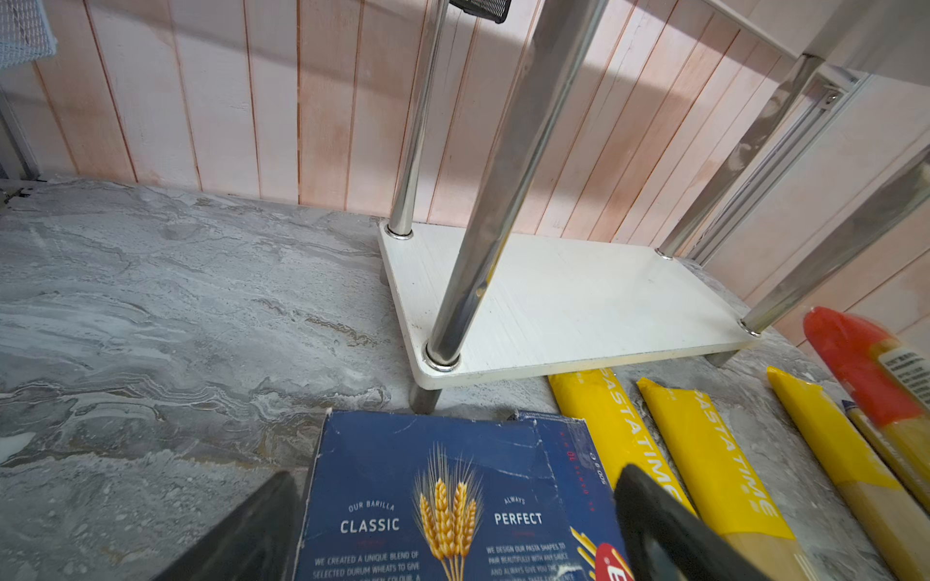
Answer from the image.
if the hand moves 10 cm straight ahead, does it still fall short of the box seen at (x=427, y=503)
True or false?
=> False.
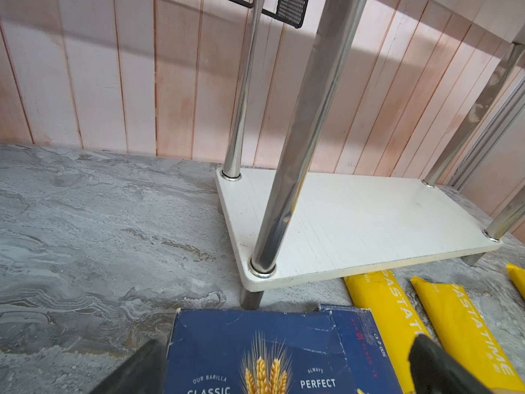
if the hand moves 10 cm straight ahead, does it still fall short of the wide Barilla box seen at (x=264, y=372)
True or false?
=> False.
